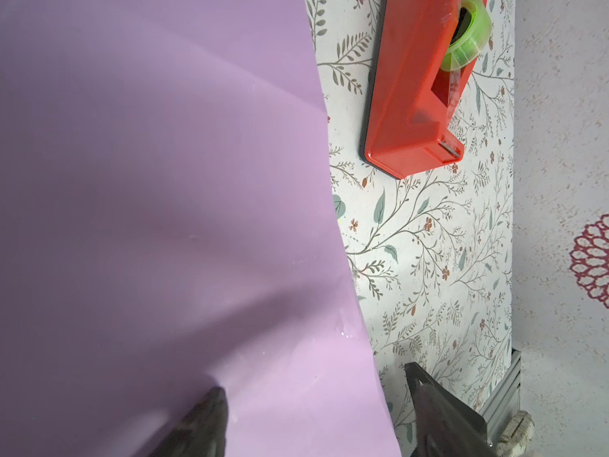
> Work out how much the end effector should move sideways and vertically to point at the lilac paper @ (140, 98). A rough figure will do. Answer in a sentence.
Along its own axes, the gripper should go toward the lilac paper @ (140, 98) by 5 cm to the left and 9 cm up.
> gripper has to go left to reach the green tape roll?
no
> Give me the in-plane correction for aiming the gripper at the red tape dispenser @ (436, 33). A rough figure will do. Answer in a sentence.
Centering the claw on the red tape dispenser means moving it 9 cm to the right and 13 cm up.
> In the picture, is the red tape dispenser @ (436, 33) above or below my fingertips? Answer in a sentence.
In the picture, the red tape dispenser @ (436, 33) is above the fingertips.
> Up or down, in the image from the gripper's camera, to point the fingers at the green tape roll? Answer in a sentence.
Seen from the hand camera, aiming at the green tape roll calls for a shift up.
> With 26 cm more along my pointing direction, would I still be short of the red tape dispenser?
no
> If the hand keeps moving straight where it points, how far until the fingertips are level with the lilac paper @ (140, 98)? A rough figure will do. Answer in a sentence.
Along the gripper's pointing direction, the lilac paper @ (140, 98) lies ahead of the fingertips by 2 cm.
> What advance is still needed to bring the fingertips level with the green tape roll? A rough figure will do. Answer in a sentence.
For the fingertips to be even with the green tape roll, the arm must advance 19 cm.
